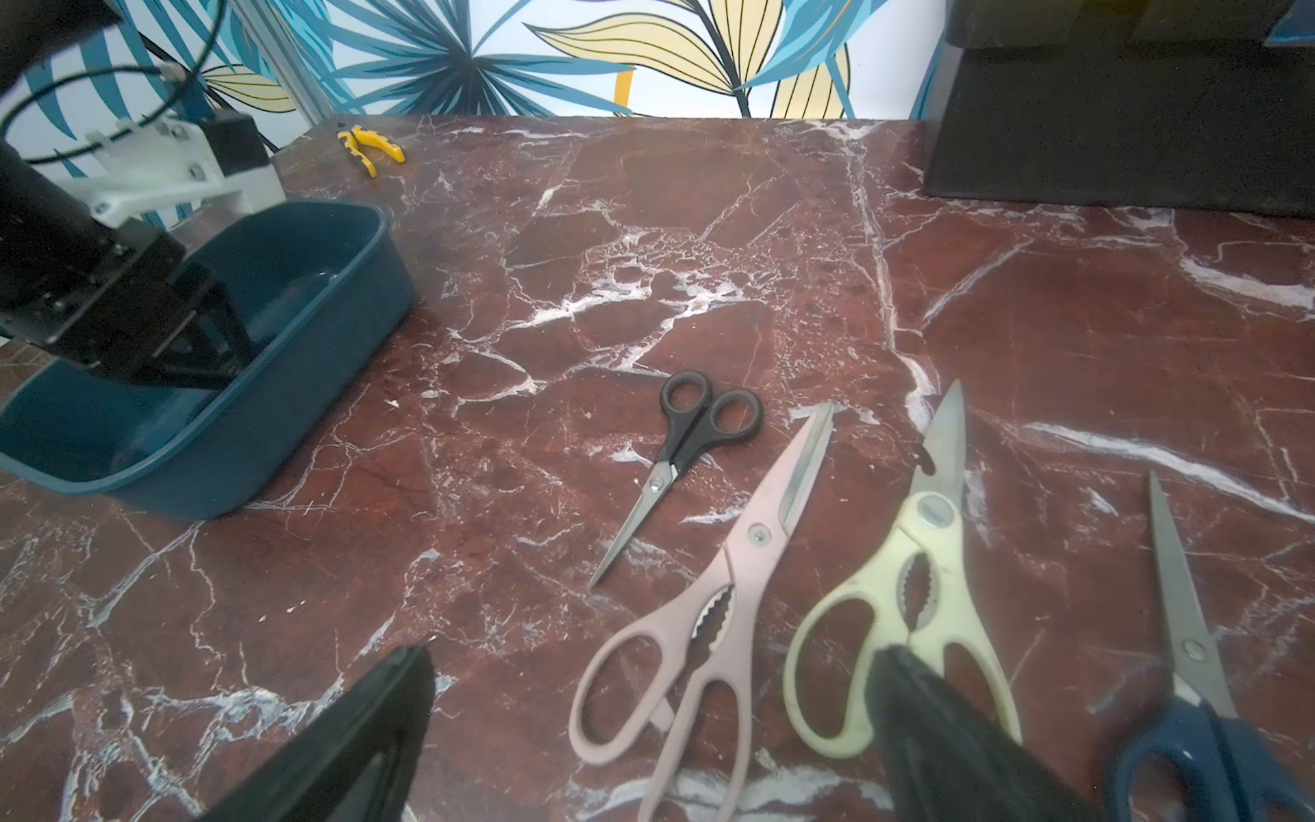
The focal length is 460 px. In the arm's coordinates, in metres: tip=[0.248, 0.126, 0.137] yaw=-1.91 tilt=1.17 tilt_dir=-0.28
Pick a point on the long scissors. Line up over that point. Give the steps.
Long scissors: at (929, 520)
Going straight down, the gripper lands at: (688, 744)
Error right in the picture ≈ 0.118 m
Error up in the picture ≈ 0.080 m
Picture right, in the arm's axes = (cos(yaw), sin(yaw)) = (cos(-1.91), sin(-1.91)) = (-0.333, -0.943)
Picture up, in the arm's axes = (-sin(yaw), cos(yaw)) = (0.943, -0.333)
Move = error right × picture right + error up × picture up = 0.118 × (-0.333, -0.943) + 0.080 × (0.943, -0.333) = (0.036, -0.138) m
Goal = tip + move = (0.248, 0.126) + (0.036, -0.138) = (0.284, -0.012) m
Length of the move = √(0.036² + (-0.138)²) = 0.143 m
Lined up to begin with (within 0.02 m)? 0.143 ≥ 0.02, so no
